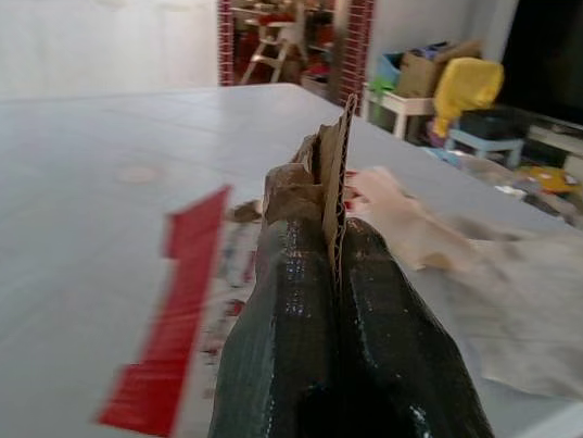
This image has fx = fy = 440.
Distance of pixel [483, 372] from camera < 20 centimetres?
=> No
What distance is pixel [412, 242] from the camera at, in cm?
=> Depth: 35 centimetres.
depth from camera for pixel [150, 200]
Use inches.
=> Somewhere near 17 inches.
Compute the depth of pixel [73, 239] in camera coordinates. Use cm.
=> 36 centimetres, roughly.
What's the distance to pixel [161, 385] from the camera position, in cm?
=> I'd say 23 centimetres.
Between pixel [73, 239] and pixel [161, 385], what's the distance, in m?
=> It comes to 0.18 metres.
